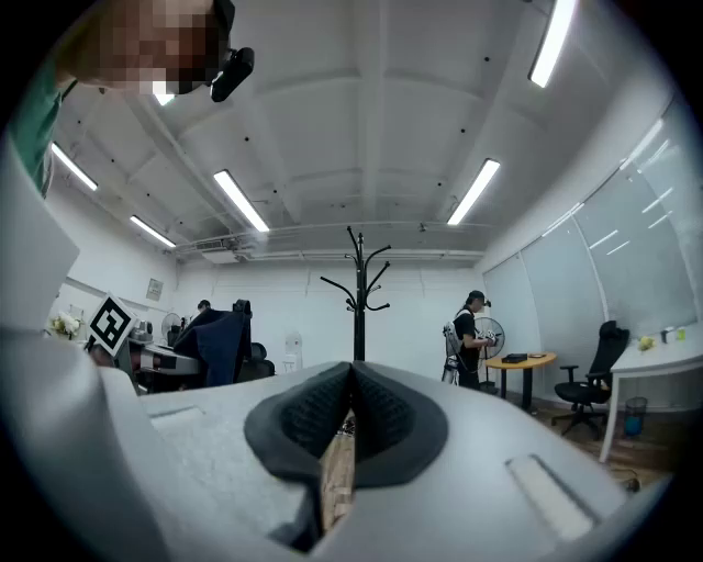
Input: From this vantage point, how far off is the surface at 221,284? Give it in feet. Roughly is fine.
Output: Close to 12ft.
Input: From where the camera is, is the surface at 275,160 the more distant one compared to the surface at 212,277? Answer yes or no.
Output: no
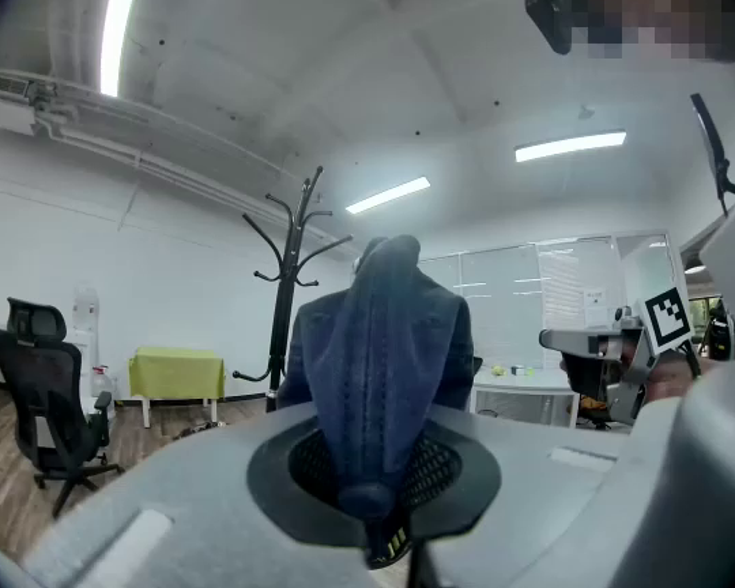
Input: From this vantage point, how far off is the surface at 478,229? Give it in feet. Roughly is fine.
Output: Close to 10ft.
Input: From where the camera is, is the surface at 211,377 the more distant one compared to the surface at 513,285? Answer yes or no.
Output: no
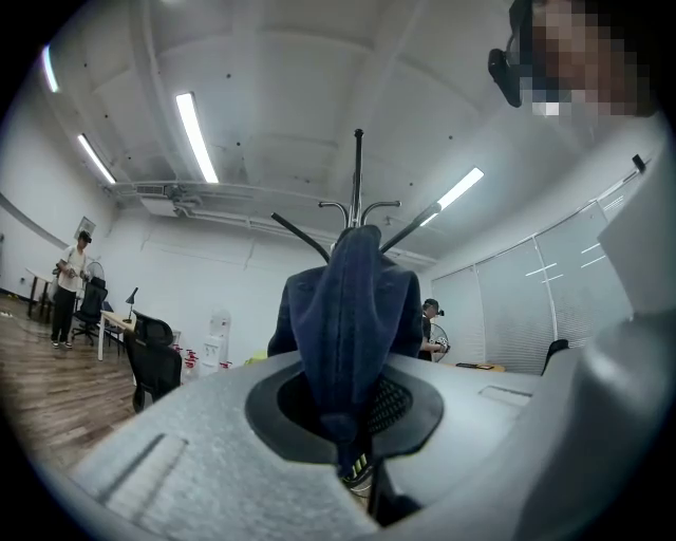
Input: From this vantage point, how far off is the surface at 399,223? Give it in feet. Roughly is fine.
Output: Close to 10ft.
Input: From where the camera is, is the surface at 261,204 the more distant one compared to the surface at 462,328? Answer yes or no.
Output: yes
